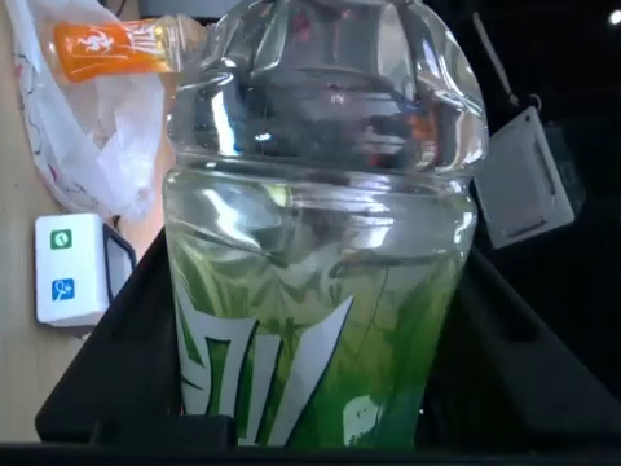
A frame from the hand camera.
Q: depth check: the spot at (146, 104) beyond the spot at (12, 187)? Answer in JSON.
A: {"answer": true}
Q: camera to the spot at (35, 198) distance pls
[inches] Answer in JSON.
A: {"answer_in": 13.5}
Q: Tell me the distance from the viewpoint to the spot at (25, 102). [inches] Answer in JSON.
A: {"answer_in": 13.2}
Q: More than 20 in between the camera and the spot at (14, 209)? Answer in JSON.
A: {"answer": false}
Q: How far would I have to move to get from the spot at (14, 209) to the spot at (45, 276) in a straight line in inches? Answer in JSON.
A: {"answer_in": 2.4}
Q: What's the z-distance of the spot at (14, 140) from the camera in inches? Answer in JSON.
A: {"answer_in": 12.8}
